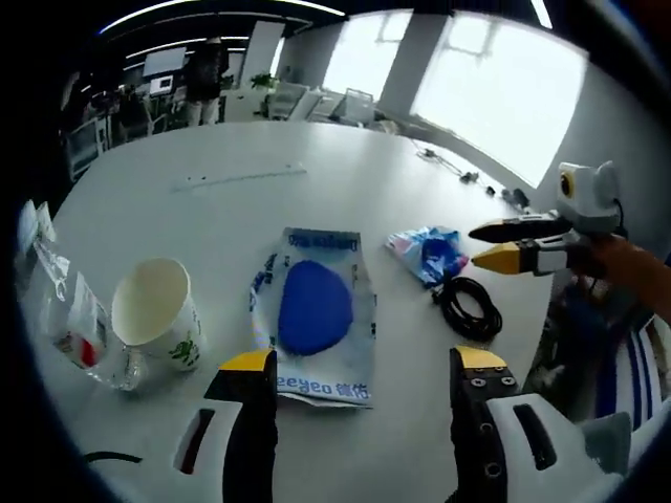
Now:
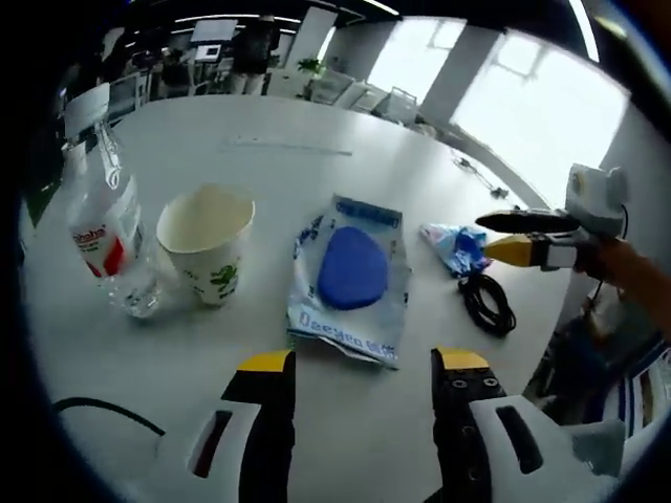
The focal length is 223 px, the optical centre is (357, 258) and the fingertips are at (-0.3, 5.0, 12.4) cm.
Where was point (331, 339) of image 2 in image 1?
[296, 393]
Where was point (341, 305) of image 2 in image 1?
[304, 351]
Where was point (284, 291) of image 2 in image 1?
[246, 348]
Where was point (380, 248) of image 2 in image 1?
[340, 278]
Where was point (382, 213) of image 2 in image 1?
[337, 237]
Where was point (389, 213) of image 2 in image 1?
[345, 235]
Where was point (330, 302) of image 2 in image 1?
[293, 350]
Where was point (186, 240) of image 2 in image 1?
[139, 329]
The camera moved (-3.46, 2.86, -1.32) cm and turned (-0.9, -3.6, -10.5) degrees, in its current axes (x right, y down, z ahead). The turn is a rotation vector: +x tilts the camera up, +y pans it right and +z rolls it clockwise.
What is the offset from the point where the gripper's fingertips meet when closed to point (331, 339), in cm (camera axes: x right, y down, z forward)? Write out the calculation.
Same point in image 1: (296, 393)
Lens distortion: too large to triangulate
Estimated depth ~ 15.9 cm
Right of the camera ~ -1.9 cm
Down from the camera ~ 6.1 cm
From the fingertips = (right, down, depth) - fingertips = (-1.9, 6.1, 15.9) - (-0.3, 5.0, 12.4) = (-1.6, 1.1, 3.5) cm
Between the fingers? no
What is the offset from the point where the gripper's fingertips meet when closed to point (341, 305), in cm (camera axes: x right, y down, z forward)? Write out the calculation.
Same point in image 1: (304, 351)
Lens distortion: too large to triangulate
Estimated depth ~ 20.0 cm
Right of the camera = (x - centre x) * depth / focal length = (341 - 357) * 20.0 / 223 = -1.4 cm
Down from the camera = (y - centre y) * depth / focal length = (305 - 258) * 20.0 / 223 = 4.2 cm
From the fingertips = (right, down, depth) - fingertips = (-1.4, 4.2, 20.0) - (-0.3, 5.0, 12.4) = (-1.1, -0.8, 7.6) cm
Between the fingers? no
